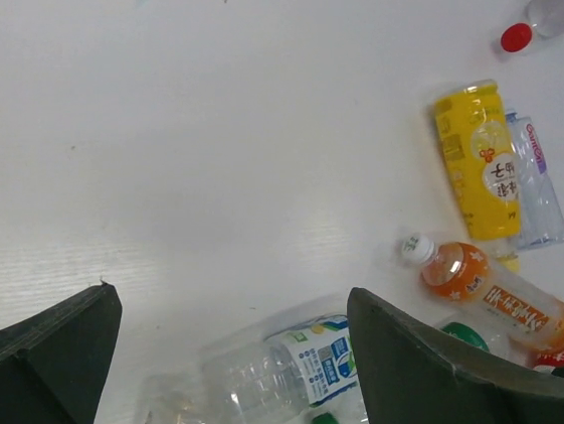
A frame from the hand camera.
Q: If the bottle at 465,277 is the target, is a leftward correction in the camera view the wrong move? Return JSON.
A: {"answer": "yes"}
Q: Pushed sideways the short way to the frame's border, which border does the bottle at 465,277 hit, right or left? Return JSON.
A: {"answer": "right"}
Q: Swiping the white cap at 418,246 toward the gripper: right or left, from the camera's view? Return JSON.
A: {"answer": "left"}
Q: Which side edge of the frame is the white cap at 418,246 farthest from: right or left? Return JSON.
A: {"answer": "left"}
